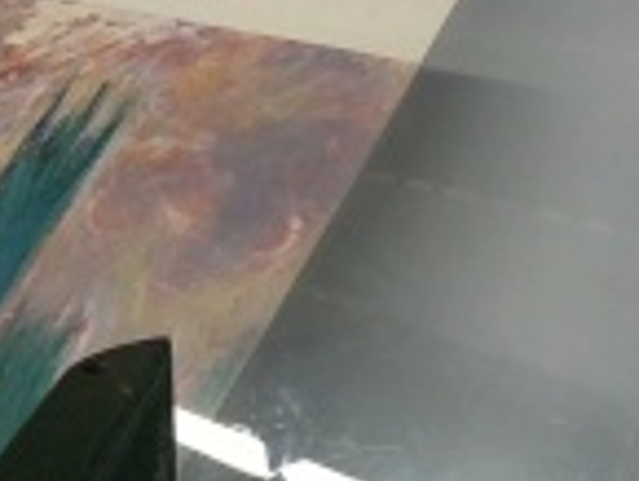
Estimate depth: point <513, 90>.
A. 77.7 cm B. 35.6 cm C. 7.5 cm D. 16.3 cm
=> D.
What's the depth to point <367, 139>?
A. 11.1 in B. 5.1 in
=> B.
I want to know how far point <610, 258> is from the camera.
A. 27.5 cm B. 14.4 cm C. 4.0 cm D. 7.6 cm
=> B.
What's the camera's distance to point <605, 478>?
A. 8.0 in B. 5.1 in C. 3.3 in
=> B.
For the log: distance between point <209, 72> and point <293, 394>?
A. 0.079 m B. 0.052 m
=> B.
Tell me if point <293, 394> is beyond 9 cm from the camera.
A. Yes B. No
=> A.
